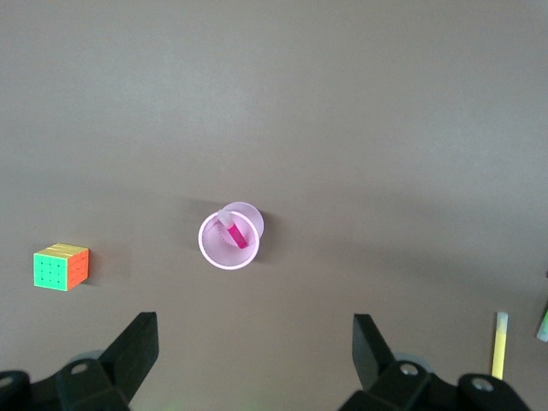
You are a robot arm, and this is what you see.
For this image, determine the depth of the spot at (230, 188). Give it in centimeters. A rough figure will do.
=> 57 centimeters
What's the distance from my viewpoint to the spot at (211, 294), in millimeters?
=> 607 millimeters
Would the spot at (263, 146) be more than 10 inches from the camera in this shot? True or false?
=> true
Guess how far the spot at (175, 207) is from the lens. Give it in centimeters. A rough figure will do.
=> 58 centimeters
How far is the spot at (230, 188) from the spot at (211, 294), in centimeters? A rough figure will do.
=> 20 centimeters
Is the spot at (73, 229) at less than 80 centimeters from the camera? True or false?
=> true
